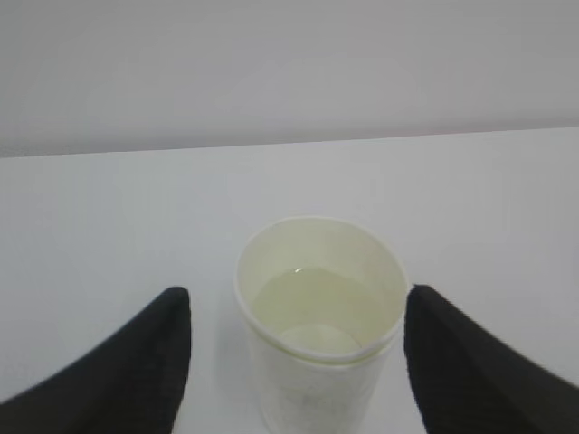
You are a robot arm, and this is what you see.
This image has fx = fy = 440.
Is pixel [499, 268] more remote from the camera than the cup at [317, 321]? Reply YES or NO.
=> YES
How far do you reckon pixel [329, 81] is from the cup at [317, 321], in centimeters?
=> Straight line: 27.7 cm.
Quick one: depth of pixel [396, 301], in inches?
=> Approximately 6.9 in.
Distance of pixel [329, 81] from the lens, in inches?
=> 17.1 in from the camera.
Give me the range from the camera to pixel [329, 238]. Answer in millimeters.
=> I'd say 205 mm.
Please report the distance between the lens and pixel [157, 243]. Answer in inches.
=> Estimated at 12.7 in.
